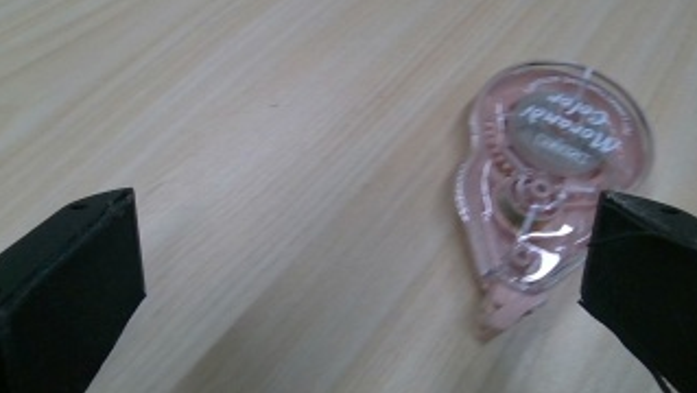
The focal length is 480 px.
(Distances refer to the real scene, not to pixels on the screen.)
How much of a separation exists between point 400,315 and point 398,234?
0.023 metres

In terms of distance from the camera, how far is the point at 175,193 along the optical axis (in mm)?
137

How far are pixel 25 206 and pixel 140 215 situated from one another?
0.034 m

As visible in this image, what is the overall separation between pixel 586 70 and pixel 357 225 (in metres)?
0.100

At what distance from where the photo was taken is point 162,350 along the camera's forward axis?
115 millimetres

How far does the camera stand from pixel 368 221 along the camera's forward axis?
5.43 inches

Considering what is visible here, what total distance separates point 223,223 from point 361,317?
46mm

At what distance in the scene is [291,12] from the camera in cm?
18.0

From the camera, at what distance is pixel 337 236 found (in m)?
0.135

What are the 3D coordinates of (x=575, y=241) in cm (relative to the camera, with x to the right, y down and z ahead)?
(6.3, 1.2, 13.6)

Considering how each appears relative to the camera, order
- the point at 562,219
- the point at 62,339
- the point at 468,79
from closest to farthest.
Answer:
1. the point at 62,339
2. the point at 562,219
3. the point at 468,79

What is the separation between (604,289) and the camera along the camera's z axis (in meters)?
0.089

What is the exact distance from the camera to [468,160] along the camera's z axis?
151 mm

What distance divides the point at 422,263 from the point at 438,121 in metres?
0.051

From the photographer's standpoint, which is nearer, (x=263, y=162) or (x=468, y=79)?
(x=263, y=162)

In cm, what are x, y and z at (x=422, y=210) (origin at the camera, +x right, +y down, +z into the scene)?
(2.2, 0.4, 14.1)

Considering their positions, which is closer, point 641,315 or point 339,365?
point 641,315

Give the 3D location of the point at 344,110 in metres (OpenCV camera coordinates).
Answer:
(-0.002, -0.029, 0.158)

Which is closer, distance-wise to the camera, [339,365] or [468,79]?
[339,365]

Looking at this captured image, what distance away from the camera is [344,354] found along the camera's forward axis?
0.390 feet

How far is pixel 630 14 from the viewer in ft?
0.639

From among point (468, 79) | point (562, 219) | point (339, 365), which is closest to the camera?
point (339, 365)

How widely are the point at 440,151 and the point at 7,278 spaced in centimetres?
12.1
